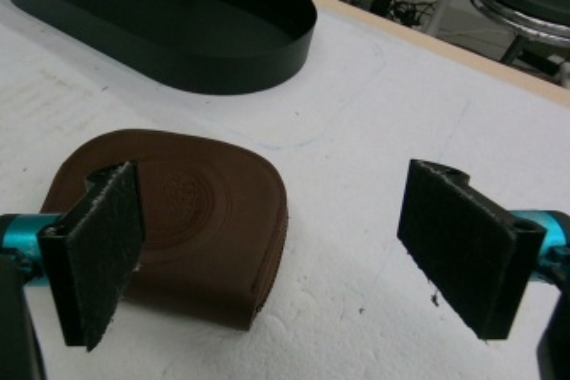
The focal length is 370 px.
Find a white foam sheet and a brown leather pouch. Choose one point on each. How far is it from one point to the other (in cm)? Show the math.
White foam sheet: pixel (4, 94), depth ~ 23.8 cm
Brown leather pouch: pixel (214, 199), depth ~ 16.5 cm
Gap across the image ~ 15.9 cm
Depth gap = 23.8 - 16.5 = 7.3 cm
Total distance = sqrt(gap across the image**2 + depth gap**2) = sqrt(15.9**2 + 7.3**2) = 17.5 cm
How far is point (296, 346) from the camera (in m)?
0.155
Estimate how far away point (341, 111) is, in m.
0.258
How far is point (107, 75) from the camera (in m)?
0.260
